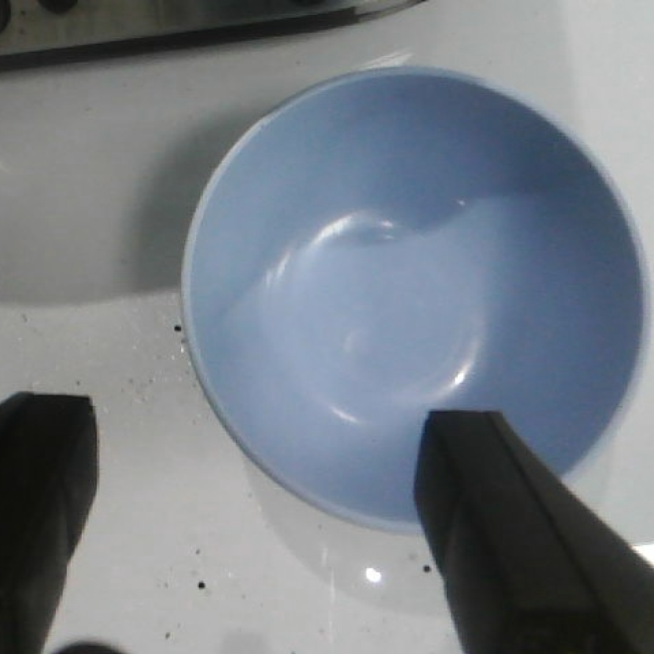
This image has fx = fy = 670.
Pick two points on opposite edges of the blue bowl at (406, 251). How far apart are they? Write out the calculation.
Real size ≈ 13.5 cm
Opposite edges: (196, 370), (623, 210)
Apparent size = sqrt((623 - 196)^2 + (370 - 210)^2) = 456 px
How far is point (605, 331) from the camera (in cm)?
20.2
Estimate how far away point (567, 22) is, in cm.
27.4
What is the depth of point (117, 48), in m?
0.26
